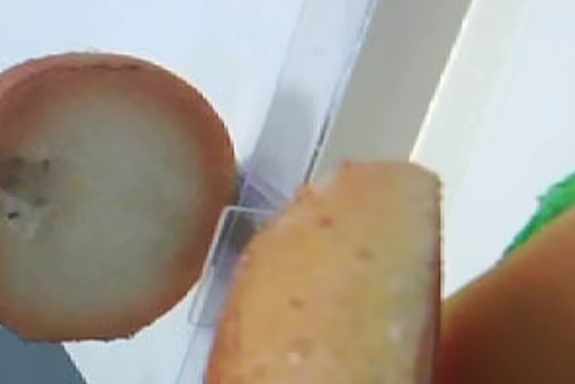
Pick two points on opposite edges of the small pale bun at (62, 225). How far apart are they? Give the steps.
Actual size ≈ 9.2 cm
Edge pixels: (11, 328), (145, 62)
Size in pixels = sqrt((145 - 11)^2 + (328 - 62)^2) = 298 px
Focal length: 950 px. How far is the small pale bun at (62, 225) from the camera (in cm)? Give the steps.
Depth = focal length * actual size / size in pixels = 950 * 9.2 / 298 = 29.3 cm
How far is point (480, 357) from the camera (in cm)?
16.5
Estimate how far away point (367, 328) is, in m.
0.099
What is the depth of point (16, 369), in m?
1.034
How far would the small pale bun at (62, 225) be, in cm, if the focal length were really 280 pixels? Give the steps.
Depth = focal length * actual size / size in pixels = 280 * 9.2 / 298 = 8.6 cm
